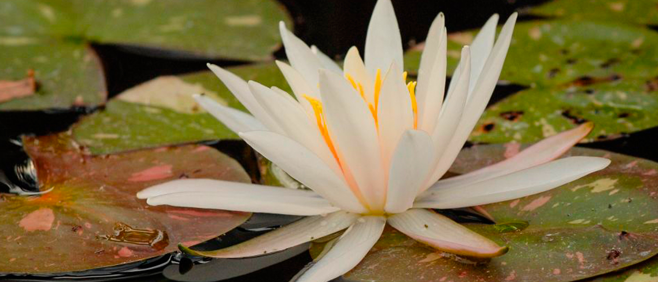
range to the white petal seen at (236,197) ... 27 cm.
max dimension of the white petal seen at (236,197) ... 5 cm.
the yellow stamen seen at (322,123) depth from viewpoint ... 27 cm.
